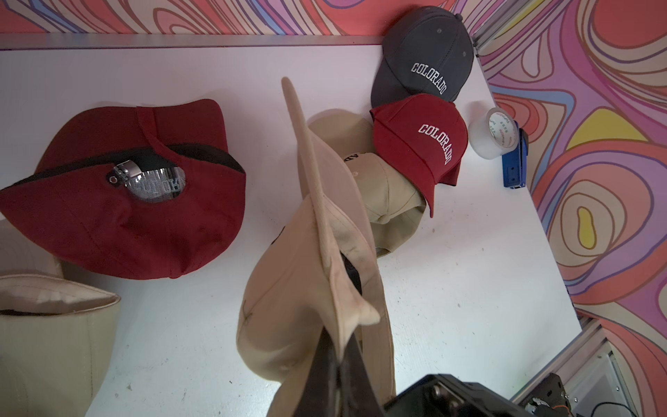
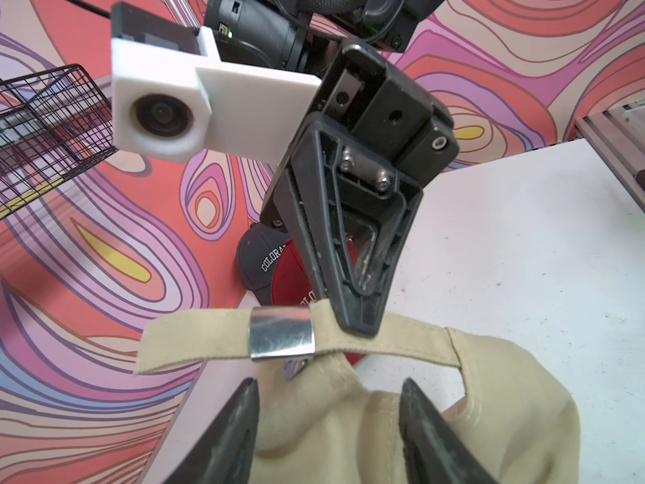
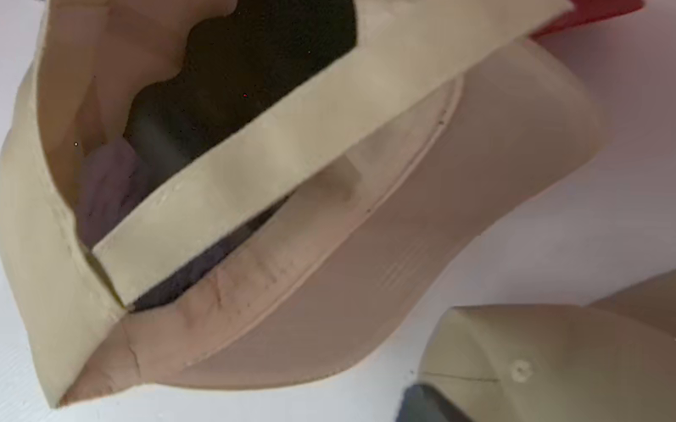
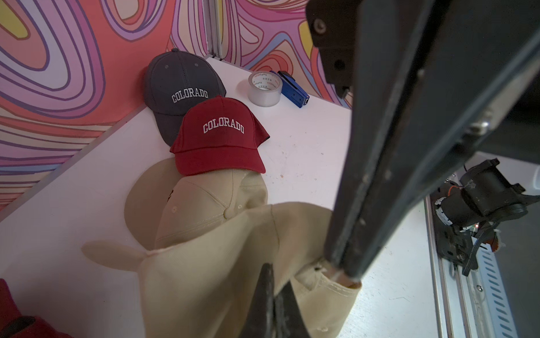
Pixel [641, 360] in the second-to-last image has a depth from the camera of 11 inches.
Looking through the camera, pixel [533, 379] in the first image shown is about 18 inches away.
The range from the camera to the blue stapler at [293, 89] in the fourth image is 22 inches.
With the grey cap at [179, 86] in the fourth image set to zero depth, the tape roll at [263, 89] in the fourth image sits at 5 inches.
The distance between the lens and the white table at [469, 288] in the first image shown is 18 inches.
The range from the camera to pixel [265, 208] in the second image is 6 inches.
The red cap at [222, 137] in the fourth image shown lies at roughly 14 inches from the camera.
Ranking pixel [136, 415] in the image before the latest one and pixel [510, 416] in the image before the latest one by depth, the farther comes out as pixel [136, 415] in the image before the latest one.
